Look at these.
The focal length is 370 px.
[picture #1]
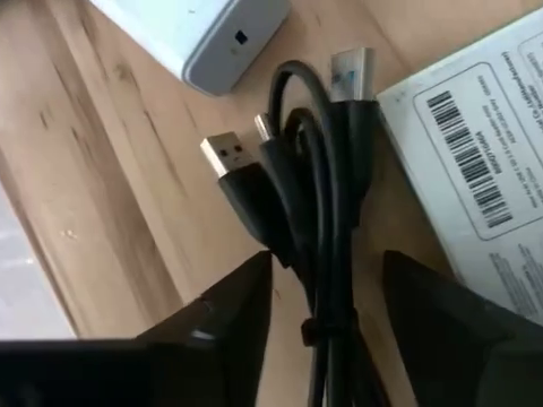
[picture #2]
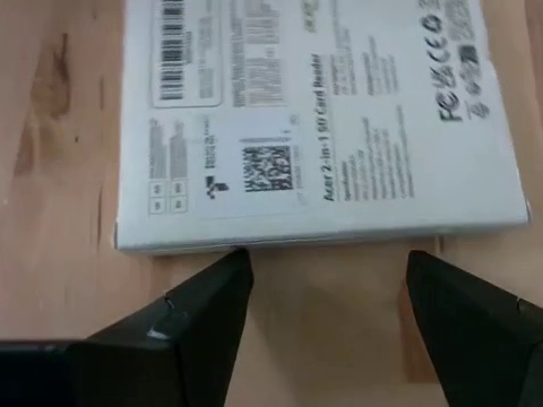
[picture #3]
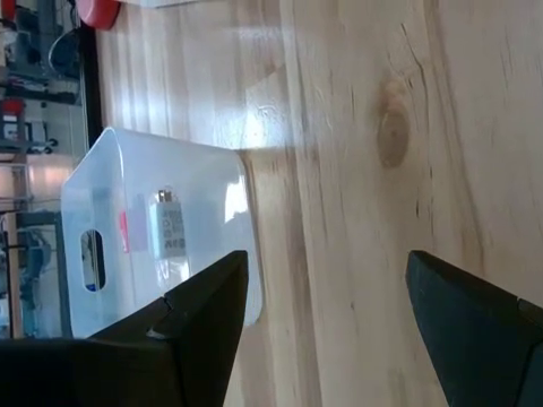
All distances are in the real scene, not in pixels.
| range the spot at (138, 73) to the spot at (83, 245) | 7.7 in. |
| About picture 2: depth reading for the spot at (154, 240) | 3.7 in. |
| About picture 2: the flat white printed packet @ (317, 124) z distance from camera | 4.0 in. |
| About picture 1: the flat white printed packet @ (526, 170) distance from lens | 3.2 in. |
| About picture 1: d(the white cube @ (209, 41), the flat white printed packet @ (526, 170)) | 3.3 in. |
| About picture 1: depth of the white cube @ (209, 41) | 3.7 in. |
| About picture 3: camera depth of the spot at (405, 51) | 5.9 in. |
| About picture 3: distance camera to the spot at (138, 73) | 16.4 in. |
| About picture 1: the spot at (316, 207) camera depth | 3.7 in. |
